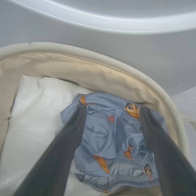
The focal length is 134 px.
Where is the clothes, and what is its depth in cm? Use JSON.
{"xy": [109, 136], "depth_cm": 23.2}
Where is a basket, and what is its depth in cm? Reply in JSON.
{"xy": [107, 62], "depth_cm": 22.3}
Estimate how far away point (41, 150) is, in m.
0.25
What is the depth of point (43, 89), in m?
0.27
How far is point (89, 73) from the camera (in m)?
0.24
